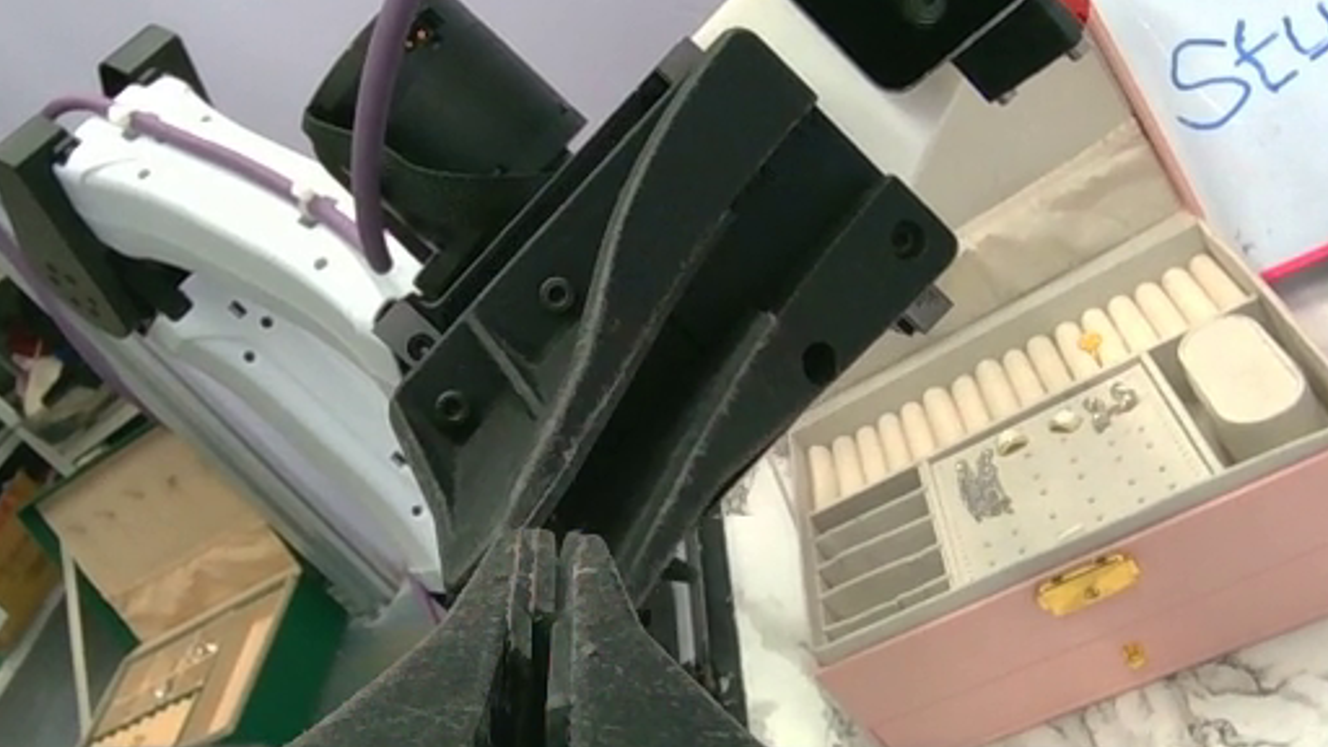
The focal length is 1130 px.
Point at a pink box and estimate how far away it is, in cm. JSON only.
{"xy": [1025, 595], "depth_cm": 43.6}
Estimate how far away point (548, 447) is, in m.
0.17
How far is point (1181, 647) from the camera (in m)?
0.45
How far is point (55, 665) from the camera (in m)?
2.28
